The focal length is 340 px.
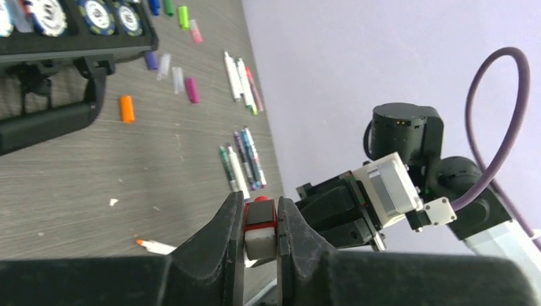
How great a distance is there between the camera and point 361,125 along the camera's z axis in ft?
2.596

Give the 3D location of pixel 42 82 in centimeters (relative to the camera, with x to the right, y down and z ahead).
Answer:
(-18.8, -5.8, 27.6)

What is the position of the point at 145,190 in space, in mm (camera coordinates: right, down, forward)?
(-150, 45, 403)

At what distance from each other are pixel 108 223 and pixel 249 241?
282mm

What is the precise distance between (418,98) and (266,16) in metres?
0.425

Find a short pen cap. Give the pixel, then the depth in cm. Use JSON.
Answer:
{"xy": [126, 109], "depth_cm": 39.7}

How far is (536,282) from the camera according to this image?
37.8 centimetres

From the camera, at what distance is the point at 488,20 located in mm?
706

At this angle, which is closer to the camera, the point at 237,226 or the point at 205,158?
the point at 237,226

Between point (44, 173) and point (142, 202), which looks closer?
point (44, 173)

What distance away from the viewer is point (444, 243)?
2.392ft

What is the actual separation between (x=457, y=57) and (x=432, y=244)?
1.319 feet

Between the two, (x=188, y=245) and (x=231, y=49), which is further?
(x=231, y=49)

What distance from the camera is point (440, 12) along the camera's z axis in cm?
73.9

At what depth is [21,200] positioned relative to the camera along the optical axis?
0.270m

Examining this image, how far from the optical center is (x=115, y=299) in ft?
0.103

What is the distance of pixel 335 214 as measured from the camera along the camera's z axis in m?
0.313

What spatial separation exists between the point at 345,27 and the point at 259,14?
22.9 centimetres
